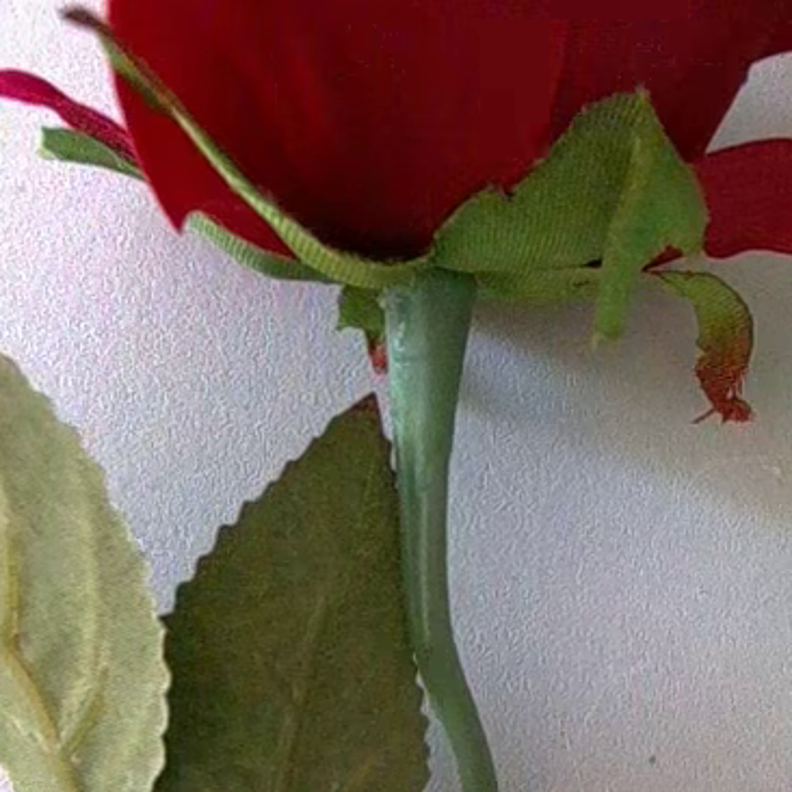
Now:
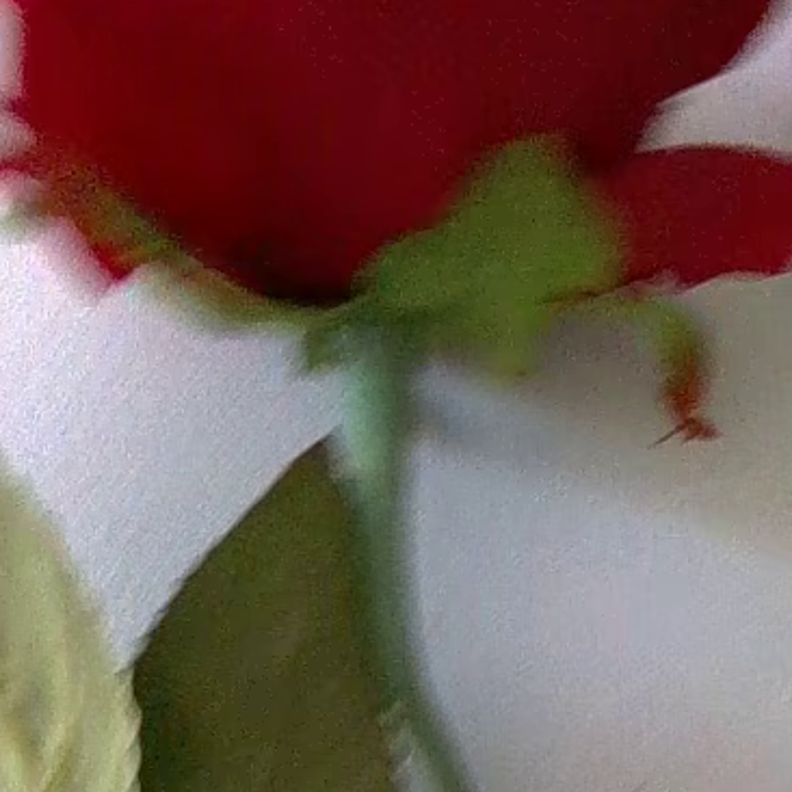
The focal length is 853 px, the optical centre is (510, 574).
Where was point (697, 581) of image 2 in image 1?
[715, 566]
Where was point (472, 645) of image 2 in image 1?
[484, 623]
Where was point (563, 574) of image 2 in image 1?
[580, 554]
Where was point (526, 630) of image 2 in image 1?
[540, 610]
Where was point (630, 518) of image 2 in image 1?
[650, 499]
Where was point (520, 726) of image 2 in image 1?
[529, 707]
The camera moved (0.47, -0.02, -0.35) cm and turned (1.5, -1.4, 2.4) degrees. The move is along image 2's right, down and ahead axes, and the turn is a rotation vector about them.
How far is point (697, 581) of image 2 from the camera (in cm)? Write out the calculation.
In image 1: (715, 566)
Lens distortion: small
Without the rotation = (715, 566) rotated by (-1.5, 1.4, -2.4) degrees = (737, 579)
Disparity in x = 737 - 697 = 40 px
Pixels from centre = 737 - 510 = 227 px
Depth = (focal length * move right - pixels from centre * move ahead) / disparity = (853 * 0.47 - 227 * (-0.35)) / 40 = (400.91 - (-79.45)) / 40 = 480.36 / 40 = 12.0 cm
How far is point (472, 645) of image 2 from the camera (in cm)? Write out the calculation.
In image 1: (484, 623)
Lens distortion: small
Without the rotation = (484, 623) rotated by (-1.5, 1.4, -2.4) degrees = (507, 646)
Disparity in x = 507 - 472 = 35 px
Pixels from centre = 507 - 510 = -3 px
Depth = (focal length * move right - pixels from centre * move ahead) / disparity = (853 * 0.47 - (-3) * (-0.35)) / 35 = (400.91 - 1.05) / 35 = 399.86 / 35 = 11.4 cm
